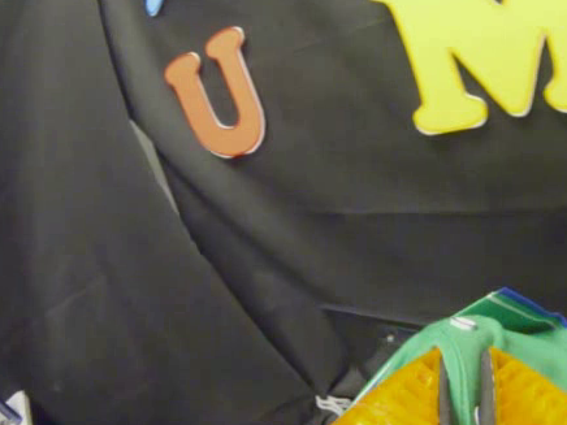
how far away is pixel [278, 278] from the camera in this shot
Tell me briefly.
It's 1215 millimetres away.
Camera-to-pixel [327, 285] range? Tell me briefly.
Estimated at 1080 millimetres.
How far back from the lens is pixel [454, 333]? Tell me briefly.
141 millimetres from the camera.
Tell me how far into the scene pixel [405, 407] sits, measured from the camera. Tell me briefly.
Looks like 102 millimetres.
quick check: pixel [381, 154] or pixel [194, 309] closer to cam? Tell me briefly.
Pixel [381, 154].
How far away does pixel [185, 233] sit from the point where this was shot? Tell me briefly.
It's about 1190 millimetres away.
